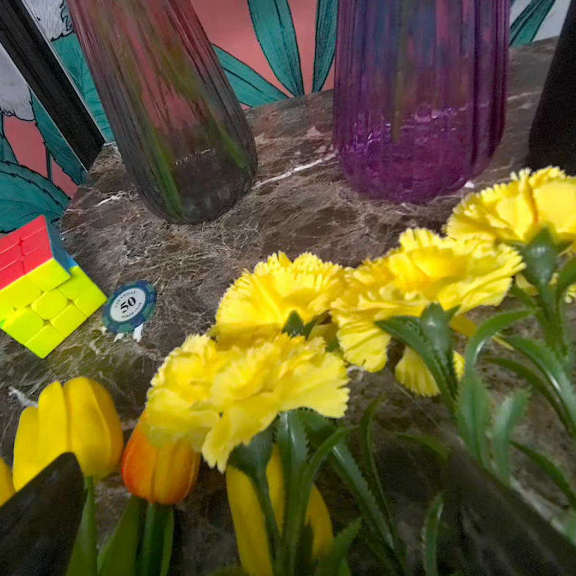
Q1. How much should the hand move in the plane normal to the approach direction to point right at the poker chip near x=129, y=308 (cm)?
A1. 9 cm left, then 5 cm down

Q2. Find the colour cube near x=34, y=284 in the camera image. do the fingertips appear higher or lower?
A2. lower

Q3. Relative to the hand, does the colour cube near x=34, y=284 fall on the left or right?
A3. left

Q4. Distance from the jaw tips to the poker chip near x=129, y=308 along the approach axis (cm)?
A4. 15 cm

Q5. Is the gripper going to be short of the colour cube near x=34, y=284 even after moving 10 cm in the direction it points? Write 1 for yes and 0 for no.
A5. 1

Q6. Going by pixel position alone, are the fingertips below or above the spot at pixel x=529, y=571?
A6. above

